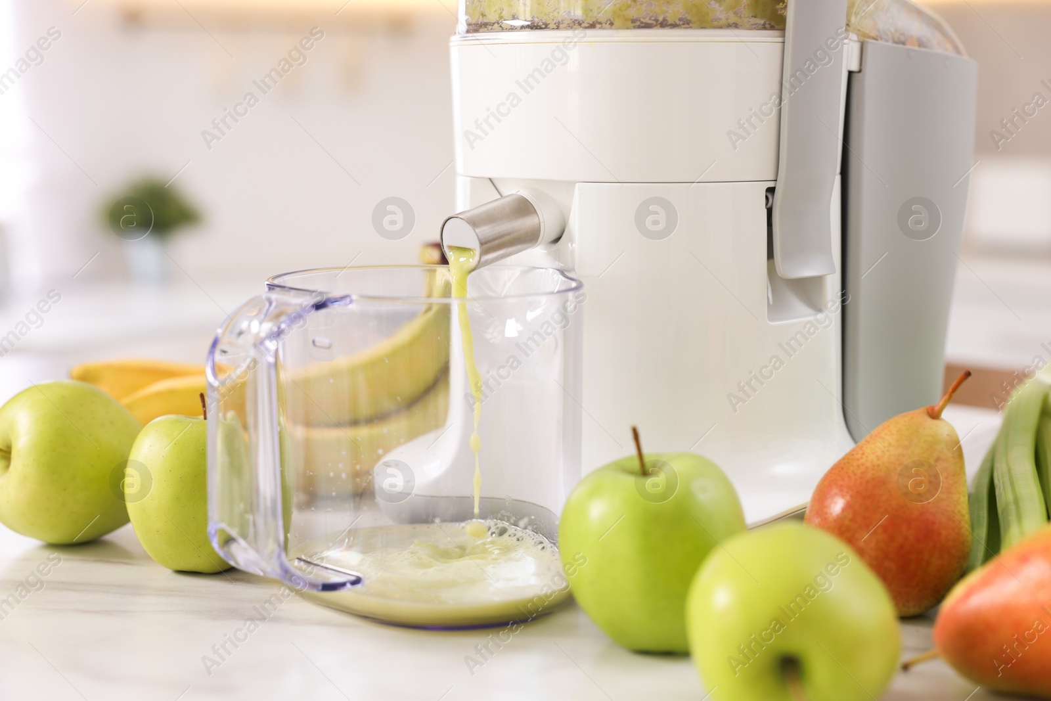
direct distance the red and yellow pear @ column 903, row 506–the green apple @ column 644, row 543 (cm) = 11.5
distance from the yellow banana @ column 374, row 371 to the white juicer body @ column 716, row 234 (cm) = 17.7
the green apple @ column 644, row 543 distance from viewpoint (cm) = 62.7
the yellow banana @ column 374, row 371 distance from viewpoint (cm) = 67.0
